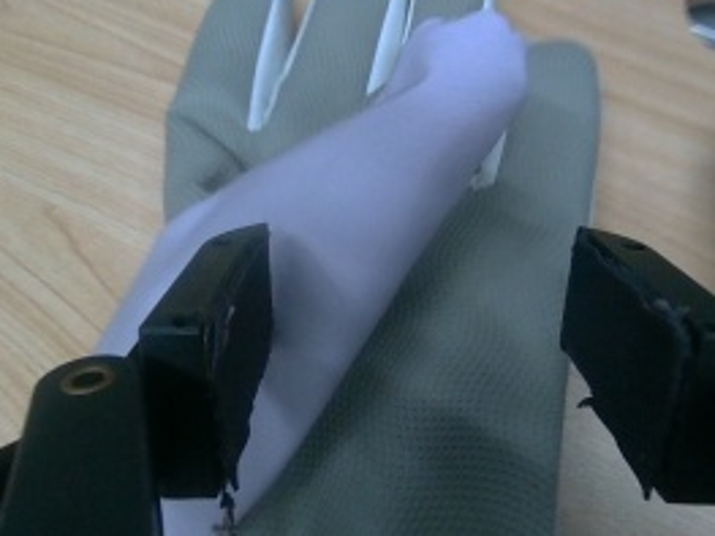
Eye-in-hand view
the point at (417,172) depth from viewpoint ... 8.8cm
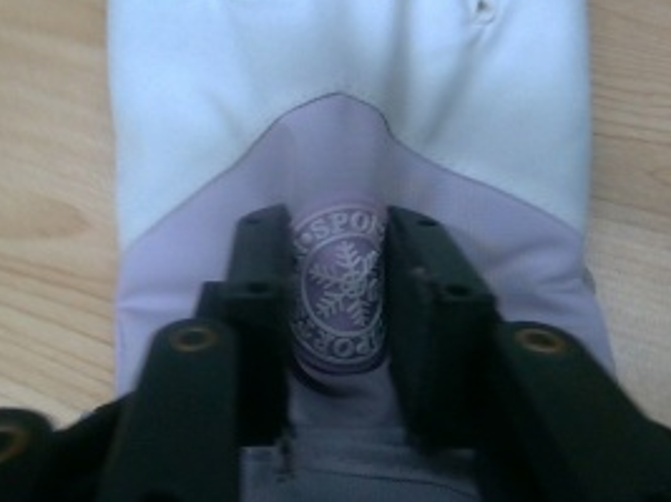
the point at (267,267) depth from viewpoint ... 7.7cm
